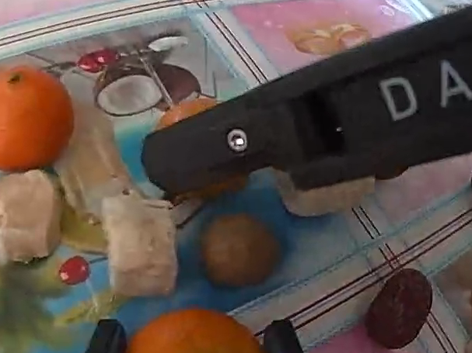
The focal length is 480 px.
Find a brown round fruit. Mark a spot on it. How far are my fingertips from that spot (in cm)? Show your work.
Where the fingertips would meet: pixel (190, 341), depth ≈ 13.1 cm
Brown round fruit: pixel (240, 250), depth ≈ 12.9 cm
Forward = object depth - fingertip depth = 12.9 - 13.1 = -0.2 cm
Right of the fingertips ≈ 1.3 cm
Down from the fingertips ≈ -2.5 cm
Straight-line distance = √(forward² + right² + down²) = √((-0.2)² + 1.3² + (-2.5)²) = 2.8 cm
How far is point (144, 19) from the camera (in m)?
0.20
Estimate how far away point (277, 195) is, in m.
0.16
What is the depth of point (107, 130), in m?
0.16
